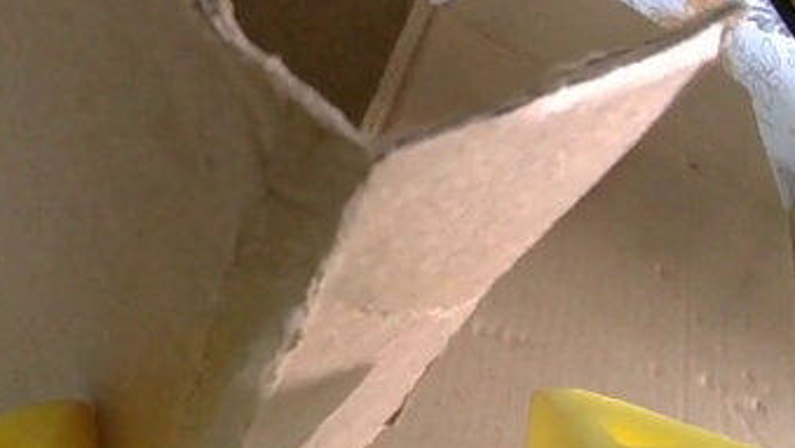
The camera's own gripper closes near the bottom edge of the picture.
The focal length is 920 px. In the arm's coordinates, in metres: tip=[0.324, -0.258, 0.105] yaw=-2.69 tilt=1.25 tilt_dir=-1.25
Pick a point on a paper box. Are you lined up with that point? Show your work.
Paper box: pixel (221, 249)
Going straight down, the gripper lands at: (314, 441)
Offset right in the picture ≈ -0.021 m
Offset up in the picture ≈ -0.006 m (as if seen from straight overhead; perspective puts the point's pixel above the landing spot)
Picture right, in the arm's axes = (cos(yaw), sin(yaw)) = (cos(-2.69), sin(-2.69)) = (-0.900, -0.436)
Picture up, in the arm's axes = (-sin(yaw), cos(yaw)) = (0.436, -0.900)
Move = offset right × picture right + offset up × picture up = -0.021 × (-0.900, -0.436) + (-0.006) × (0.436, -0.900) = (0.016, 0.015) m
Target = tip + move = (0.324, -0.258) + (0.016, 0.015) = (0.340, -0.243) m
Distance to move = √(0.016² + 0.015²) = 0.022 m
Lined up (within 0.02 m)? 0.022 ≥ 0.02, so no
